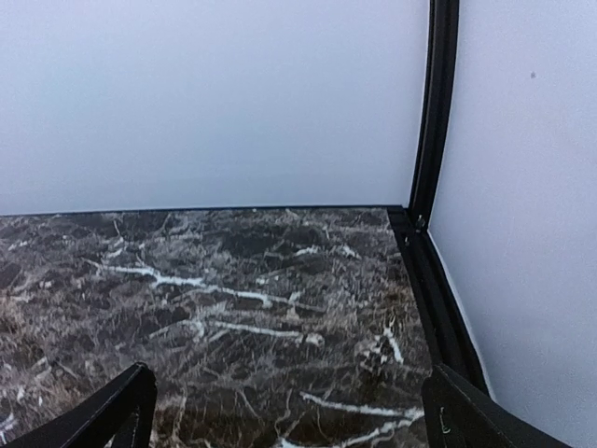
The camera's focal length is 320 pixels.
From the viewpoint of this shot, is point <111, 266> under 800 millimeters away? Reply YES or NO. YES
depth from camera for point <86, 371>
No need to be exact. In this image, the depth of point <86, 371> is roughly 240 millimeters.
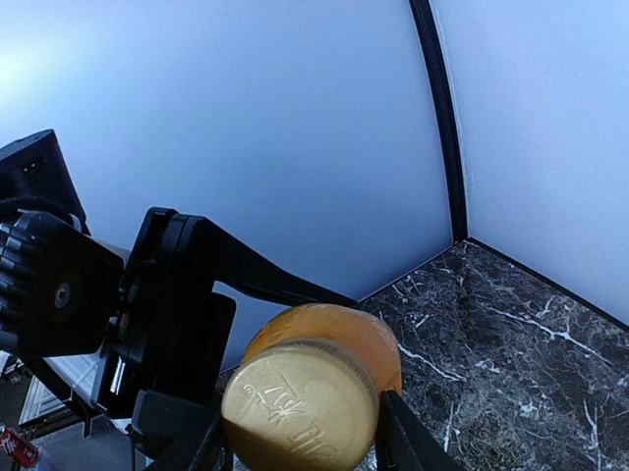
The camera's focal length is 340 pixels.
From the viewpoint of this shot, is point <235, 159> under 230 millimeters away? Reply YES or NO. NO
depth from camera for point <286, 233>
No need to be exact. In this image, the depth of point <286, 233> is roughly 633 millimeters.
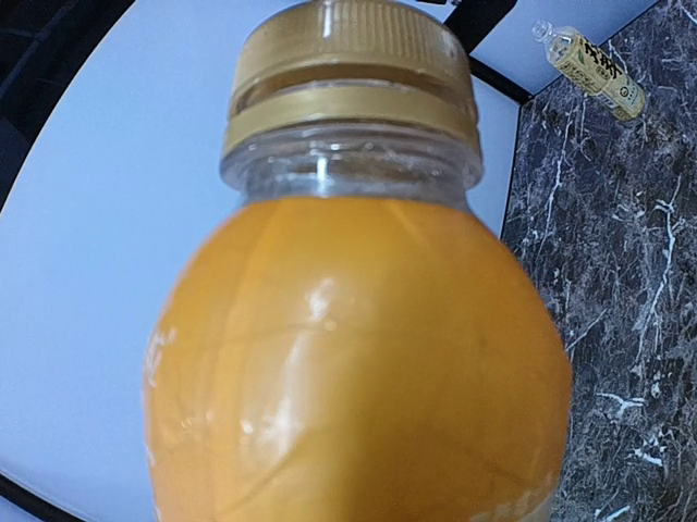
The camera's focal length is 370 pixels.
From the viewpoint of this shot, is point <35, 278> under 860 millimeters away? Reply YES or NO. YES
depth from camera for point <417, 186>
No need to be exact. In this image, the depth of point <417, 186> is roughly 61 millimeters.
